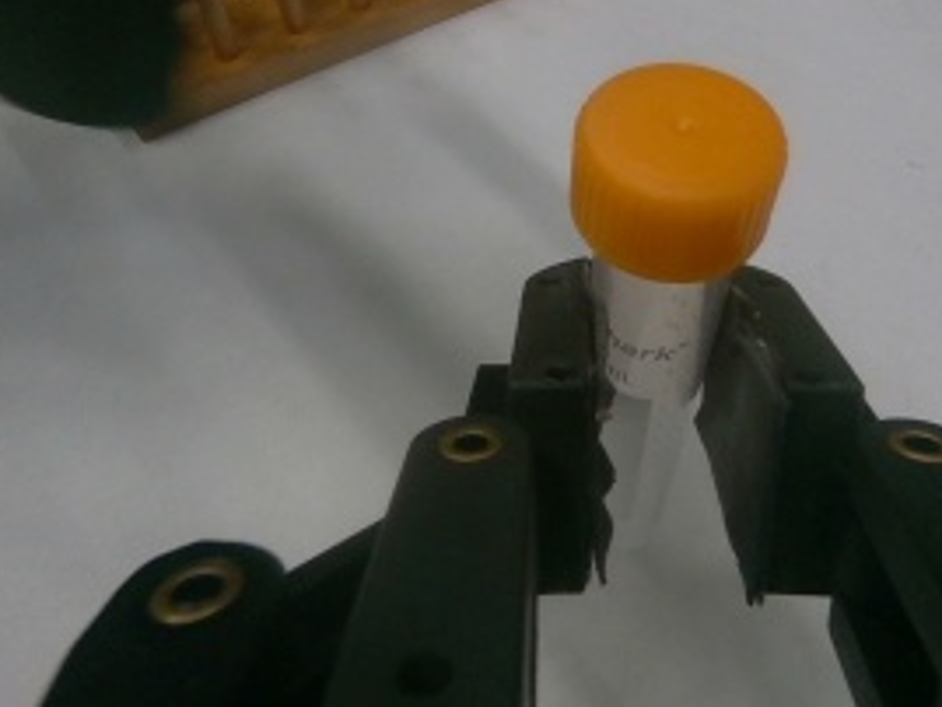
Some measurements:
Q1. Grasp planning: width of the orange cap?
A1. 1.7cm.

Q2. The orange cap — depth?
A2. 6.1cm.

